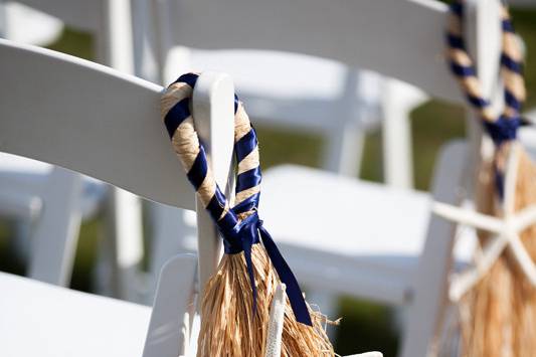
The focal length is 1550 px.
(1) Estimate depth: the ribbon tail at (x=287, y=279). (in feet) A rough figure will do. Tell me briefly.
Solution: Its depth is about 5 ft.
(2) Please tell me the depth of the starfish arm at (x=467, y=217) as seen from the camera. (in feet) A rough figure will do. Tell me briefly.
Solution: Roughly 6 ft from the viewpoint.
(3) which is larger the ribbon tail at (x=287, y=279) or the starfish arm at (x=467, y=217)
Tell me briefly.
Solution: It's the ribbon tail.
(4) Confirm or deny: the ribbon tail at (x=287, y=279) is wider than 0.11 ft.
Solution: No
